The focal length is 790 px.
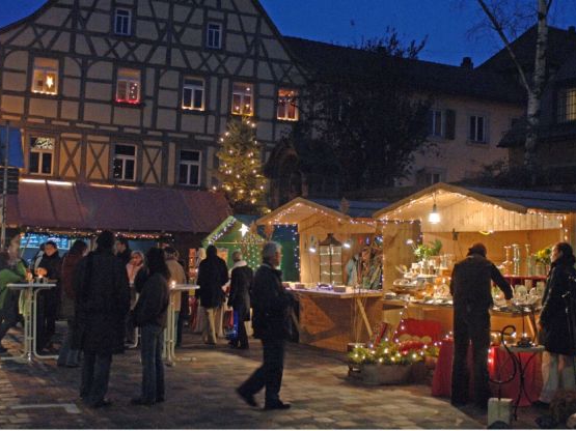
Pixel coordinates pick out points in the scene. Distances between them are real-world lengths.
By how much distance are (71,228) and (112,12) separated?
725 cm

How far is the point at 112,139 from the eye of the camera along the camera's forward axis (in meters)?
25.8

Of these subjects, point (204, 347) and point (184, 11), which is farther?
point (184, 11)

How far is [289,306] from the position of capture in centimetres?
759

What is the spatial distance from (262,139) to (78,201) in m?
6.76

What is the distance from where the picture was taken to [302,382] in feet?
30.2

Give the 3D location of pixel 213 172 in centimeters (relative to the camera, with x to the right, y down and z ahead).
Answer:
(-255, -147, 2690)

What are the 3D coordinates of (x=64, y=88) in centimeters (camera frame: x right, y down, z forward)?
(-709, -404, 2500)

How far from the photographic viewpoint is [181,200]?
26320mm

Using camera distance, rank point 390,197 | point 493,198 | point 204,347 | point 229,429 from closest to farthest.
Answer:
point 229,429, point 493,198, point 204,347, point 390,197

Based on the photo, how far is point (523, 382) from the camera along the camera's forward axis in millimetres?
7974

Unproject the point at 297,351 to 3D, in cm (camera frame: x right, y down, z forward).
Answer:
(14, 210, 1214)

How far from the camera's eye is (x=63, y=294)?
1045 centimetres

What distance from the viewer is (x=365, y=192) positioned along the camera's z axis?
19941mm

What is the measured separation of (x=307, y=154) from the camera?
78.4 feet

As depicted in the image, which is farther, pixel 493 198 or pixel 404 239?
pixel 404 239

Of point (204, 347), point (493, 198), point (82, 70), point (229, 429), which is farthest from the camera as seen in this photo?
point (82, 70)

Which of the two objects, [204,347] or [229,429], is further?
[204,347]

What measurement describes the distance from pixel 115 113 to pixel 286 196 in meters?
6.27

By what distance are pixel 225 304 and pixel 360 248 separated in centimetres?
299

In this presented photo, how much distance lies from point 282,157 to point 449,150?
7.80m

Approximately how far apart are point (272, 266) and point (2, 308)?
537cm

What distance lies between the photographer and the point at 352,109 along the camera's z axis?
22.7m
